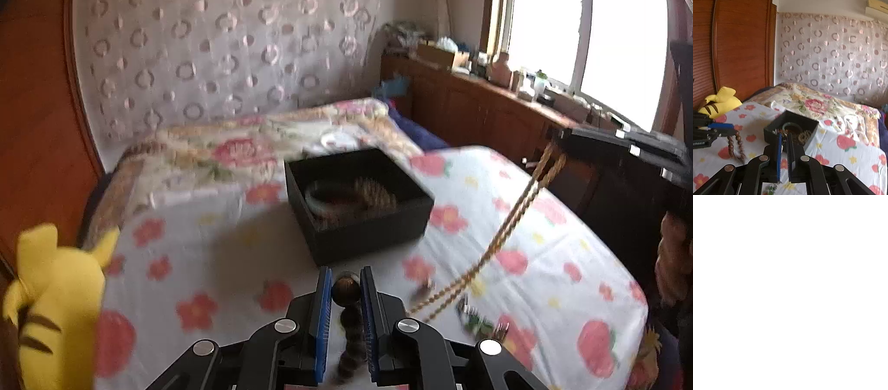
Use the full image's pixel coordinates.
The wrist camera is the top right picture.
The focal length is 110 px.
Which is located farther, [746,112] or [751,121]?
[746,112]

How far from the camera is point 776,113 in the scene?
1.568 feet

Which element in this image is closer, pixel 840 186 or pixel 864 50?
pixel 840 186

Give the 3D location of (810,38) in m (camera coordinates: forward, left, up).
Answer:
(1.866, -0.387, 1.115)

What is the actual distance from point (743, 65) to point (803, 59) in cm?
133.6

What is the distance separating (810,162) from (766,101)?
1.004 meters

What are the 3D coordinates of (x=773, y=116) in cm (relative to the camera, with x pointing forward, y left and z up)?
(45.7, 7.0, -8.0)

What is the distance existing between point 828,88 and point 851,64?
2.141 ft

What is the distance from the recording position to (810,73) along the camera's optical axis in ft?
6.944

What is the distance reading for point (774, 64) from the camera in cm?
238.9

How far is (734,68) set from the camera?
3.090 feet

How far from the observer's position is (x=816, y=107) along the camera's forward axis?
3.589 feet

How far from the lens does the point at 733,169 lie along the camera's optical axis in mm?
56

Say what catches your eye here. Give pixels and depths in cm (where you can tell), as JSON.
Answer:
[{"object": "yellow plush toy", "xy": [719, 102], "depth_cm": 67.6}, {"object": "pale green bangle", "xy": [792, 125]}, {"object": "wooden wardrobe", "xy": [694, 41]}, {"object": "brown wooden bead bracelet", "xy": [734, 146]}, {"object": "black open box", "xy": [770, 131]}]

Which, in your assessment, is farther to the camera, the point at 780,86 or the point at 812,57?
the point at 812,57

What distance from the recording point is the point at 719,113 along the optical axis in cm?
63.3

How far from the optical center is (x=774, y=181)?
0.060 metres

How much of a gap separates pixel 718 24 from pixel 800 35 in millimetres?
1618
